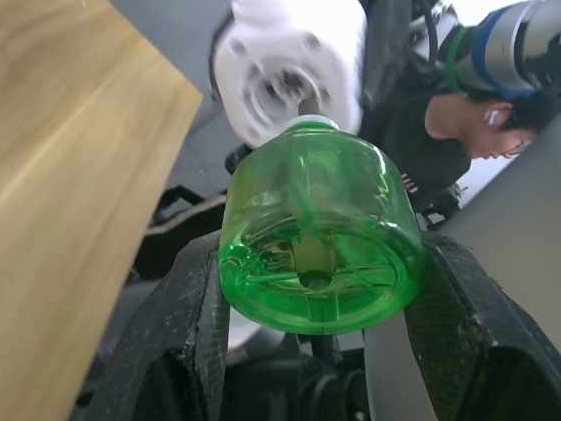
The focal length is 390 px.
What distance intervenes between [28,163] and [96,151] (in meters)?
0.065

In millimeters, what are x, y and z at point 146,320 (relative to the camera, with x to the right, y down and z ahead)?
(-22, 18, 65)

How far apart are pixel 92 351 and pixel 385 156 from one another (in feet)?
0.794

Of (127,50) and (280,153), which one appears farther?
(127,50)

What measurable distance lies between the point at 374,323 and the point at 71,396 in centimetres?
22.2

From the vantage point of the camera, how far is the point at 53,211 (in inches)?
11.16

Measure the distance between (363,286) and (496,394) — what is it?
0.030 m

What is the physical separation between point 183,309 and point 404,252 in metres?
0.042

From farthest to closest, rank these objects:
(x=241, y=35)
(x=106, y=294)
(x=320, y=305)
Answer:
(x=106, y=294), (x=241, y=35), (x=320, y=305)

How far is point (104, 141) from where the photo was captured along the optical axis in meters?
0.358

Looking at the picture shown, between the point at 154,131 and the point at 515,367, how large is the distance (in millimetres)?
421

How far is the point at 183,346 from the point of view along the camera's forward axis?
0.059 meters

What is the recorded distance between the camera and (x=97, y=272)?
285 mm

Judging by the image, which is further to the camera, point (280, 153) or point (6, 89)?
point (6, 89)

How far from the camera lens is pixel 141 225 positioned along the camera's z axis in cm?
34.2

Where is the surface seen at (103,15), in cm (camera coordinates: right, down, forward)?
(-20.9, -23.0, 45.9)

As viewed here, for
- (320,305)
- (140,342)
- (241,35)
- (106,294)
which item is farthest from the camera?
(106,294)

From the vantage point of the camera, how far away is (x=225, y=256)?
75 mm

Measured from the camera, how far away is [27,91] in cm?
31.8

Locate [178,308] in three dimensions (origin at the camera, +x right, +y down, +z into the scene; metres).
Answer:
(-0.017, 0.016, 0.066)

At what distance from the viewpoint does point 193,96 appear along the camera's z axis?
535 mm

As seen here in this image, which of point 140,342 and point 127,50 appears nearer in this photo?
point 140,342

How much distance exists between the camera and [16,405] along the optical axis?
0.678 feet
